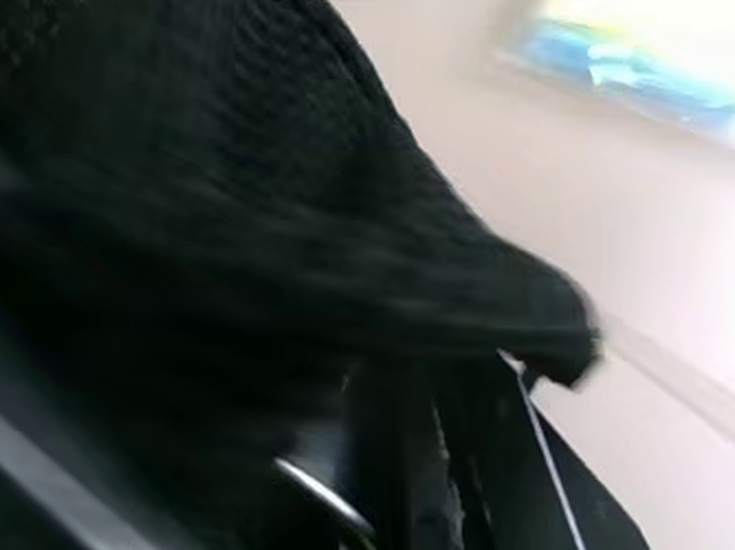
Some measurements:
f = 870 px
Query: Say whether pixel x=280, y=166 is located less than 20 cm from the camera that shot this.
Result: yep
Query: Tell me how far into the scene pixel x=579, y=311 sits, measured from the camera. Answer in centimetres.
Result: I'd say 8.3 cm.
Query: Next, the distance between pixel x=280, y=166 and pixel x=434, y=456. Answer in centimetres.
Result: The distance is about 3.1 cm.
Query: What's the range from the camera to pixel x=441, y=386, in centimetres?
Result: Roughly 7.0 cm from the viewpoint.
